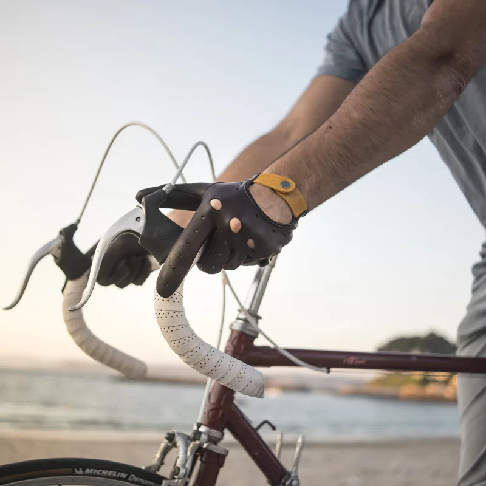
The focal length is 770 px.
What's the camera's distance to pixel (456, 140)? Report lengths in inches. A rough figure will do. about 48 in
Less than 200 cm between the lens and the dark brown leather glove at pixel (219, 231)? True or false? true
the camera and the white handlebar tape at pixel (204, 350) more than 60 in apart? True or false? false
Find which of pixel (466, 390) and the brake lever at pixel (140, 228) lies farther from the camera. pixel (466, 390)
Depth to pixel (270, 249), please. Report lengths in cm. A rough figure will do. about 78 cm
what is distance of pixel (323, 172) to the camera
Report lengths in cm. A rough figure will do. about 82 cm
